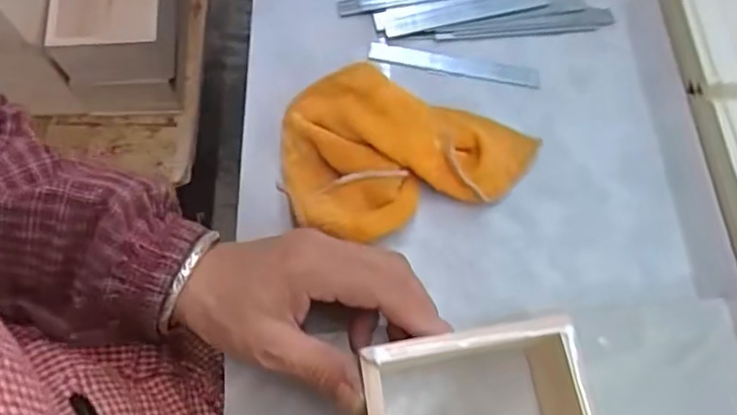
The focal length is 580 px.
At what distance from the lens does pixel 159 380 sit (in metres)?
0.338

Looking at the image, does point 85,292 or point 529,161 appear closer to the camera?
point 85,292

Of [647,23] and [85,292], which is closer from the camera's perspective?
[85,292]

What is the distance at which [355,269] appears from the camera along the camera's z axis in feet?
0.924

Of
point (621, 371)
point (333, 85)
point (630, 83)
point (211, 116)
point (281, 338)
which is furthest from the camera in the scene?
point (211, 116)

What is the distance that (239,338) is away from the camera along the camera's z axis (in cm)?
27.9

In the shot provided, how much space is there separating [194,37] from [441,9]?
1.234 ft

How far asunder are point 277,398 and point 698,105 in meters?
0.322

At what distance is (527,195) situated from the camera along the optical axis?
14.40 inches

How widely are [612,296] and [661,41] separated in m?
0.190

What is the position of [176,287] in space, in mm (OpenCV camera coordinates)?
(-94, 39, 286)

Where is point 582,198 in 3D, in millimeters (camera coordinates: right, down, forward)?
(135, -5, 368)

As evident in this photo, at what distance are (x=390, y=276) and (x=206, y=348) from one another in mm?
153

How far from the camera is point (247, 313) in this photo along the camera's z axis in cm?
27.7

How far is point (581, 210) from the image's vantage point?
0.366m

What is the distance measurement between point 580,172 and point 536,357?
128 mm

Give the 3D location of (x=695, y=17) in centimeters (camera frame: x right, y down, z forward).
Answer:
(22.4, -13.0, 39.9)

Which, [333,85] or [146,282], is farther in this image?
[333,85]

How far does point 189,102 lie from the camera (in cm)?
65.1

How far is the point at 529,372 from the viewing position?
31.8cm

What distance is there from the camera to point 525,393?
0.316 metres

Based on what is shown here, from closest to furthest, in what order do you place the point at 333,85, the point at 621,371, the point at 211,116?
the point at 621,371 → the point at 333,85 → the point at 211,116

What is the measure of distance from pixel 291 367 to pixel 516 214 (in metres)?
0.168
